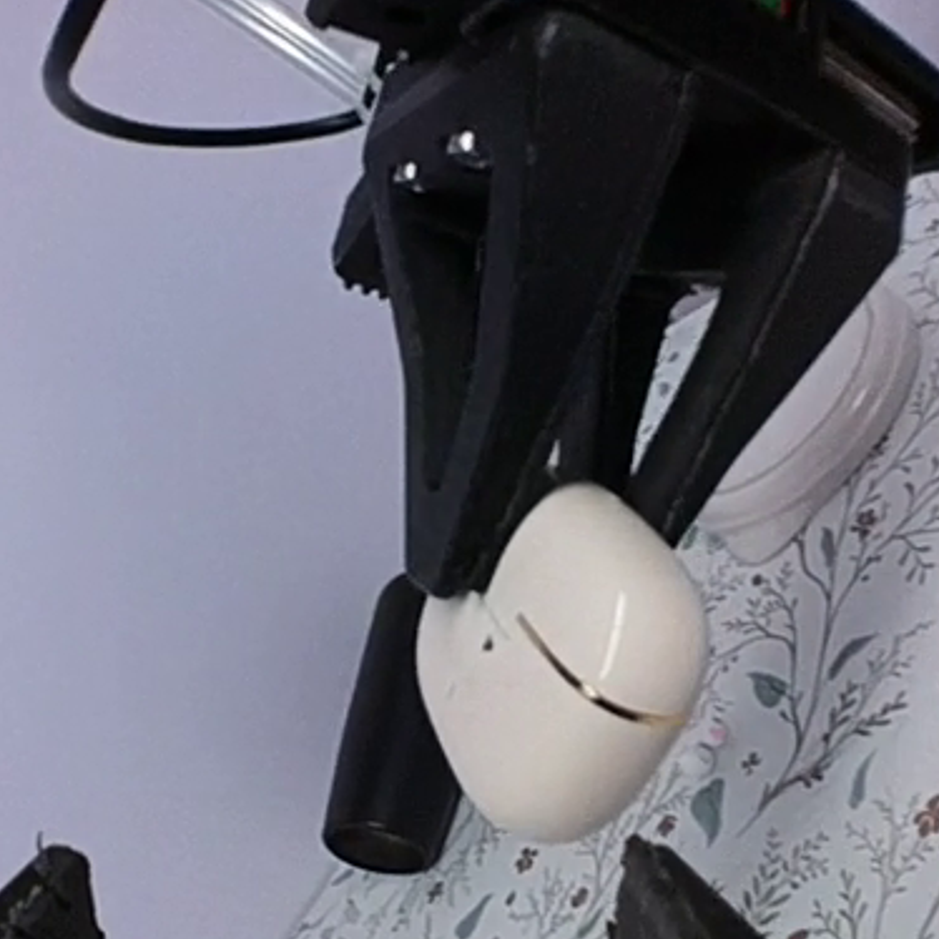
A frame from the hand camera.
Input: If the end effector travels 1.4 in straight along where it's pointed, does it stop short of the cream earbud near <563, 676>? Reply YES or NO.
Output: NO
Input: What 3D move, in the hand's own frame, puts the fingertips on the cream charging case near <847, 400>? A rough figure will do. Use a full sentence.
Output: You'd move 10 in to the right, 2 in down and 12 in forward.
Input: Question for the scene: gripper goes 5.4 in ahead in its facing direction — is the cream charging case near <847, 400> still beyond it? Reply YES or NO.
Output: YES
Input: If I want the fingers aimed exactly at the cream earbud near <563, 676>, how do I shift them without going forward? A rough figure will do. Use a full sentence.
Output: Move the gripper 1 in to the right and 1 in up.
